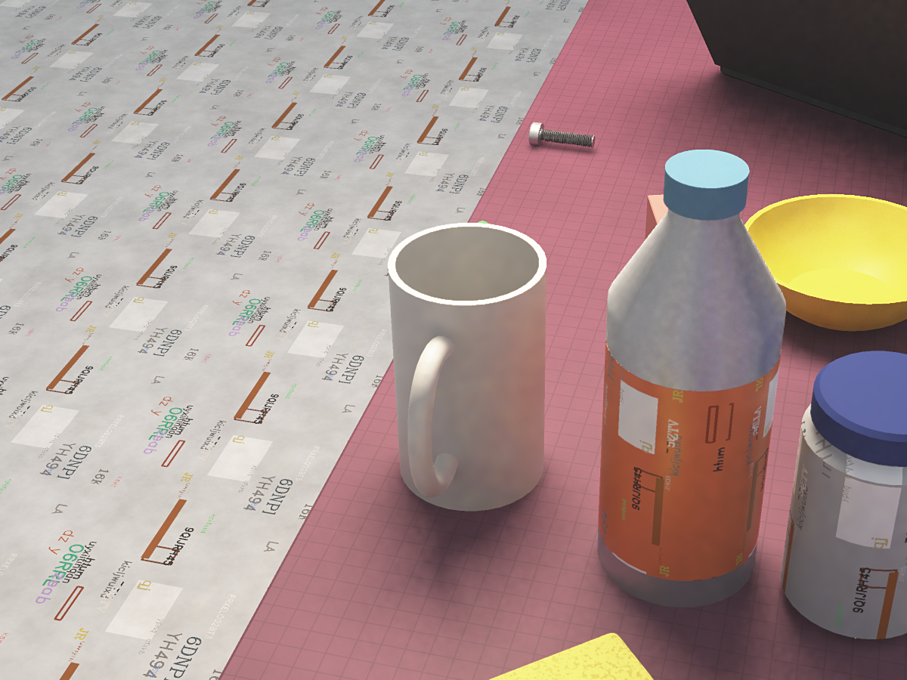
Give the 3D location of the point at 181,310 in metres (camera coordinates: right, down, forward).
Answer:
(-0.386, -0.042, 2.047)

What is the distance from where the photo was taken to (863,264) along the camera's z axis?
31.53 inches

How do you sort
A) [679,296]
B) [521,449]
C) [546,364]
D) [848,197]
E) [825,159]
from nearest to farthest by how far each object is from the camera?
1. [679,296]
2. [521,449]
3. [546,364]
4. [848,197]
5. [825,159]

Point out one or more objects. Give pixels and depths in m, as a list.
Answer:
- bottle (689, 394): 0.534 m
- mug (469, 363): 0.603 m

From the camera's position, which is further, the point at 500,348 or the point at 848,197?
the point at 848,197

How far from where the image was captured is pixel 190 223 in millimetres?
2254

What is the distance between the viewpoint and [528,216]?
0.870 m

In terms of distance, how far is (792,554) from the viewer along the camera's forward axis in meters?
0.578

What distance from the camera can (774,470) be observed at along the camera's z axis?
0.667 meters

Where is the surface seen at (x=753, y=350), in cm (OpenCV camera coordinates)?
(11.0, 0.4, 52.9)

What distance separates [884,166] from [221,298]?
4.291 ft

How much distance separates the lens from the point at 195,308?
6.722 ft

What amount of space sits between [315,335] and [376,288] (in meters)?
0.141

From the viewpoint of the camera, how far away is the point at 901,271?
787 mm

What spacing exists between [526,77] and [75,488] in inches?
51.22

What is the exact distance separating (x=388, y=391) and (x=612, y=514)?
173 millimetres

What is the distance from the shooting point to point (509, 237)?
636mm

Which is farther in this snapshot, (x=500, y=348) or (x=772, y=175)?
(x=772, y=175)
